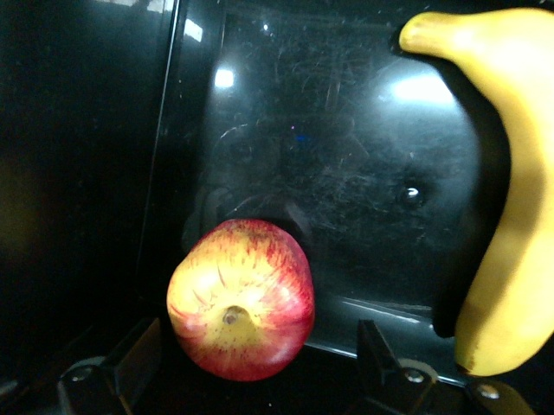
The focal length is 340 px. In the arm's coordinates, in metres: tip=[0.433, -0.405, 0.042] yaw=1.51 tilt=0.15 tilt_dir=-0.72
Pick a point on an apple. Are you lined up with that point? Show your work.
Apple: pixel (241, 307)
Where the gripper would land: (258, 337)
Error right in the image ≈ -0.004 m
Error up in the image ≈ 0.026 m
Image right, in the arm's axes = (cos(yaw), sin(yaw)) = (cos(1.51), sin(1.51)) = (0.061, 0.998)
Image up, in the arm's axes = (-sin(yaw), cos(yaw)) = (-0.998, 0.061)
Move = error right × image right + error up × image up = -0.004 × (0.061, 0.998) + 0.026 × (-0.998, 0.061) = (-0.026, -0.002) m
Target = tip + move = (0.433, -0.405) + (-0.026, -0.002) = (0.407, -0.407) m
Distance to move = √((-0.026)² + (-0.002)²) = 0.026 m
Lined up (within 0.02 m)? 0.026 ≥ 0.02, so no
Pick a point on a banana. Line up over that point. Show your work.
Banana: pixel (503, 47)
Where the gripper would land: (258, 337)
Error right in the image ≈ 0.107 m
Error up in the image ≈ 0.133 m
Image right, in the arm's axes = (cos(yaw), sin(yaw)) = (cos(1.51), sin(1.51)) = (0.061, 0.998)
Image up, in the arm's axes = (-sin(yaw), cos(yaw)) = (-0.998, 0.061)
Move = error right × image right + error up × image up = 0.107 × (0.061, 0.998) + 0.133 × (-0.998, 0.061) = (-0.126, 0.115) m
Target = tip + move = (0.433, -0.405) + (-0.126, 0.115) = (0.307, -0.290) m
Distance to move = √((-0.126)² + 0.115²) = 0.171 m
Already lined up (within 0.02 m)? 0.171 ≥ 0.02, so no
